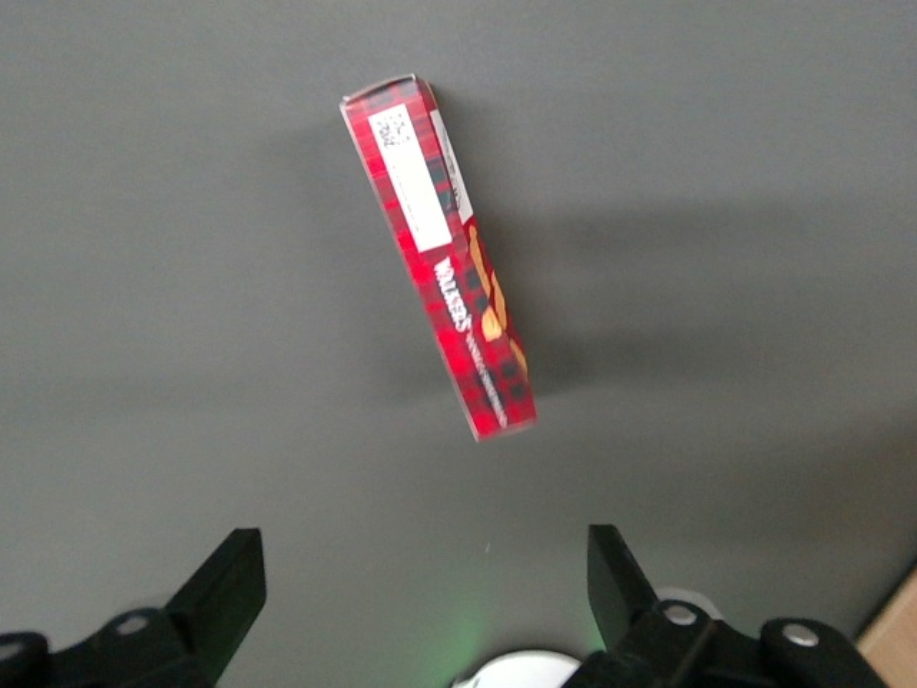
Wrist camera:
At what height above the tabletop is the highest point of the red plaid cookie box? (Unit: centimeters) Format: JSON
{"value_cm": 10.3}
